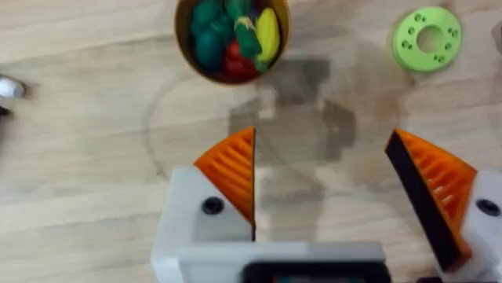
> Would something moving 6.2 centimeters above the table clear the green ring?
yes
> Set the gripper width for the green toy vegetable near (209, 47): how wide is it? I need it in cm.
3.8 centimeters
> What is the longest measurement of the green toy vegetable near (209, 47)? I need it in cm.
5.4 centimeters
